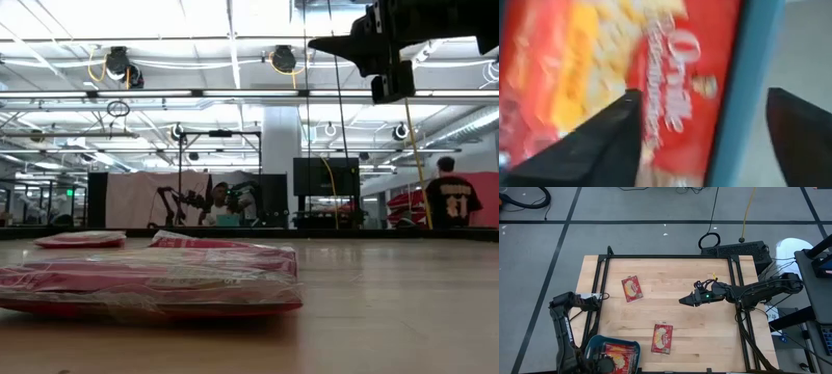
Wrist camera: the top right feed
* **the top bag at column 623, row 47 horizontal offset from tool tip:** 1.5 inches left
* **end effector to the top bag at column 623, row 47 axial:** 2.6 inches
